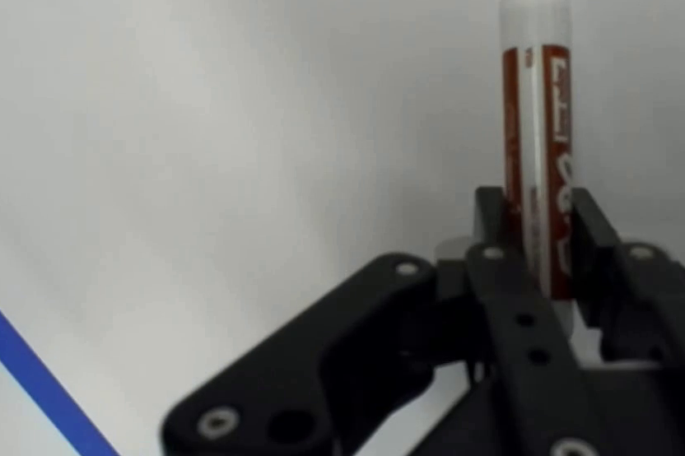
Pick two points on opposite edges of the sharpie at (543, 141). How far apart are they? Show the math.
Physical size ≈ 1.7 cm
Opposite edges: (504, 142), (572, 141)
Apparent size = √((572 − 504)² + (142 − 141)²) = 68 px
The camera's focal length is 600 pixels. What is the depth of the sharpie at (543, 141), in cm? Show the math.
Depth = focal length × physical size ÷ apparent size = 600 × 1.7 ÷ 68 = 15.0 cm
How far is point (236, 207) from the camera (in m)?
0.220
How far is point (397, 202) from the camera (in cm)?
20.4
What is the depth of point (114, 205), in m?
0.233
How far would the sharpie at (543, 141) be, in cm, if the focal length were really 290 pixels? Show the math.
Depth = focal length × physical size ÷ apparent size = 290 × 1.7 ÷ 68 = 7.2 cm
